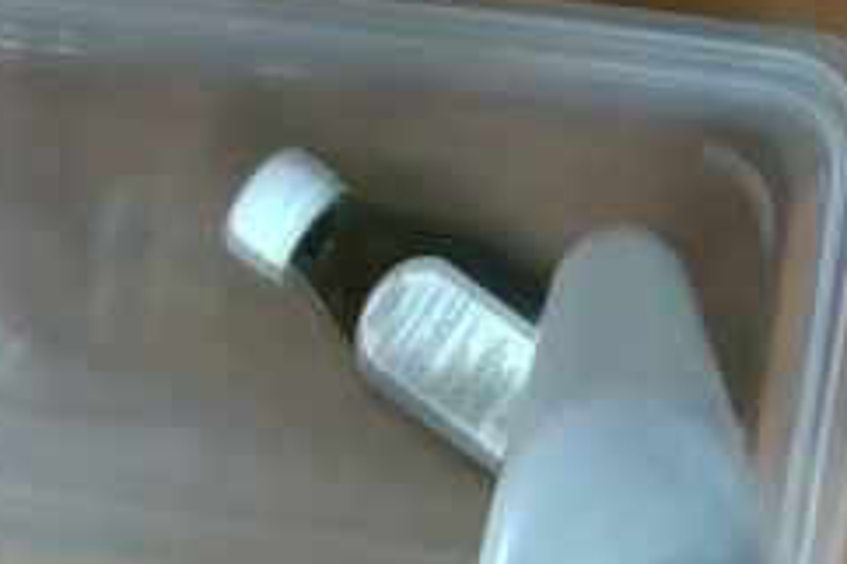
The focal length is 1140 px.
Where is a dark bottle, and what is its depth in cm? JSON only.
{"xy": [432, 303], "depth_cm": 30.2}
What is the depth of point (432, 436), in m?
0.34
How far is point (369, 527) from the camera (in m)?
0.35
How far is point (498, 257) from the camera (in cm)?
33.4
